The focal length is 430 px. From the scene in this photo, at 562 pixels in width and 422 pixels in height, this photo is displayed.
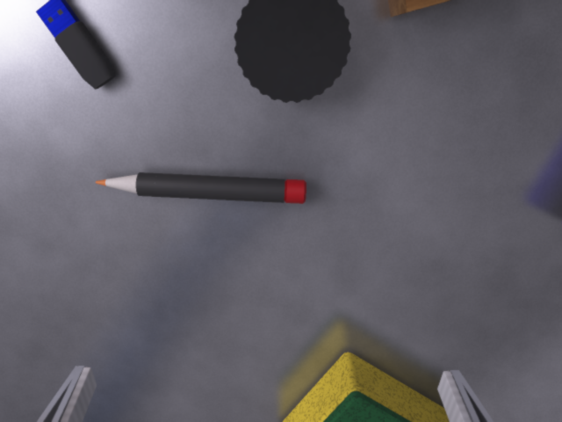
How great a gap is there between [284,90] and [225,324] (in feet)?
0.419

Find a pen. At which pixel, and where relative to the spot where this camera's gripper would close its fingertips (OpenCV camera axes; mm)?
(211,187), offset (-27, -58, 67)

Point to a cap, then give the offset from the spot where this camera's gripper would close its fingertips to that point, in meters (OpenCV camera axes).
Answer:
(292, 47), offset (0.008, -0.109, 0.037)

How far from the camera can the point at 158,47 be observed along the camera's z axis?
183 millimetres

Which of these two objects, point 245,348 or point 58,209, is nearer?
point 58,209

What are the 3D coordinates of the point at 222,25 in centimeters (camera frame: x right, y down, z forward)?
(-2.4, -7.7, 18.0)

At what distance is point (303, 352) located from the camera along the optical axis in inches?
9.30

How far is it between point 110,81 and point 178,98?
31 mm

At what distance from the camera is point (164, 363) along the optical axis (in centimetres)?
24.0

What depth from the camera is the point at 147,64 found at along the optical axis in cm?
18.5

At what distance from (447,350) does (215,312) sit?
12.5cm

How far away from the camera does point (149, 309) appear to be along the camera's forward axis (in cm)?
22.8

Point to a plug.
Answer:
[76,43]

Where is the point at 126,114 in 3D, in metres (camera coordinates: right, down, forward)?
(-0.070, -0.043, 0.193)

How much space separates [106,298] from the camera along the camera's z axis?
0.226 meters

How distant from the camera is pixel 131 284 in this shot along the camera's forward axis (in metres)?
0.223

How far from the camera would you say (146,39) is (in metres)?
0.182

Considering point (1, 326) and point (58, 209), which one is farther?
point (1, 326)

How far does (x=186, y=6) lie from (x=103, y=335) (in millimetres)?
172
